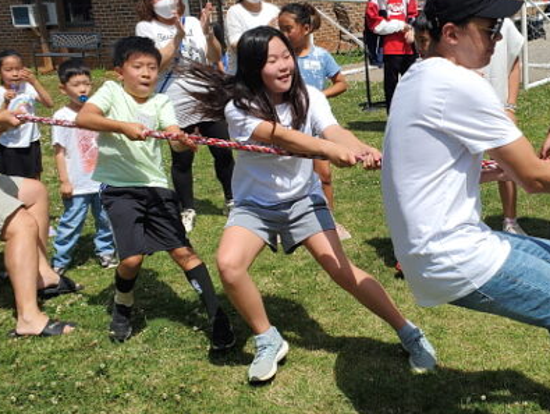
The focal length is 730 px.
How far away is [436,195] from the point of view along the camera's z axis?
271 centimetres

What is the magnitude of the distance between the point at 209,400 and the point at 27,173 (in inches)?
127

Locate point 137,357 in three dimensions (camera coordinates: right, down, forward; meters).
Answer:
(-0.78, 0.87, 4.41)

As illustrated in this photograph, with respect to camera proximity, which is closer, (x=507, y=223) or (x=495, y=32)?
(x=495, y=32)

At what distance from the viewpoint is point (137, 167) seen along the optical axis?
4513 mm

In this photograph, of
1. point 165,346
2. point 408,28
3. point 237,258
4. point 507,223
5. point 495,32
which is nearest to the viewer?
point 495,32

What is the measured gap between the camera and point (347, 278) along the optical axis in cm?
384

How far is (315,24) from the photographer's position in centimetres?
598

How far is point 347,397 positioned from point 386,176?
1.38 metres

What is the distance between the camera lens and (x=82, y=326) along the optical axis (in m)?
4.91

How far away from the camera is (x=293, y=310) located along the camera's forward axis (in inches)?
189

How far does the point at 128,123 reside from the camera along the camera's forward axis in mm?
4286

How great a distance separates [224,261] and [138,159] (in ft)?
3.67

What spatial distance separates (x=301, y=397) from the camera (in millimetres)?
3782

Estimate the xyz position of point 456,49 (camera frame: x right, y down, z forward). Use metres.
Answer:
(0.68, -0.60, 2.68)

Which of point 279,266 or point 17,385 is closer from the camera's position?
point 17,385

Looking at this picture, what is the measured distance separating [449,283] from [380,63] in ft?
23.5

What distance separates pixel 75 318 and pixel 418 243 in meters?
3.01

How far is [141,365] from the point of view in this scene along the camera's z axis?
431cm

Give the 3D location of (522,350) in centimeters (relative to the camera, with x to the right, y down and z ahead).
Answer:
(137, 80, 393)

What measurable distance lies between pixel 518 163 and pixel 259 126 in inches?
60.3

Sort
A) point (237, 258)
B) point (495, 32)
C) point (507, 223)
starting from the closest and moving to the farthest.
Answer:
point (495, 32)
point (237, 258)
point (507, 223)
